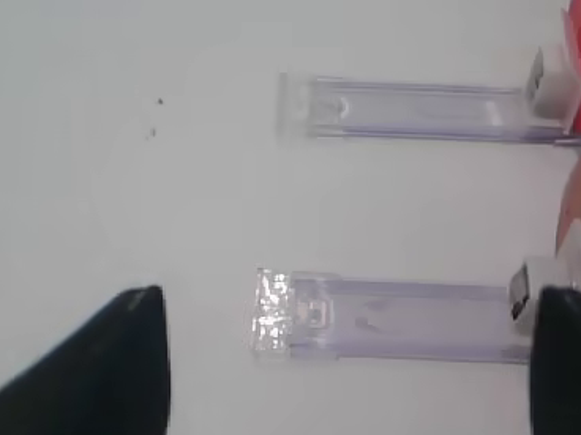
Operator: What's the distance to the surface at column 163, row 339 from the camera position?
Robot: 12.0 centimetres.
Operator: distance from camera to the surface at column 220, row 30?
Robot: 42.8 centimetres.
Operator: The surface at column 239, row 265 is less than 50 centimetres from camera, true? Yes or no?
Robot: Yes.
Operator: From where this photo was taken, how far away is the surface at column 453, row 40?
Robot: 41.5 centimetres.
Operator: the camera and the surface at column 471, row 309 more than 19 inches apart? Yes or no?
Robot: No.
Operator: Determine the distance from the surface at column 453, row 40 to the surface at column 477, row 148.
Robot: 7.4 centimetres.
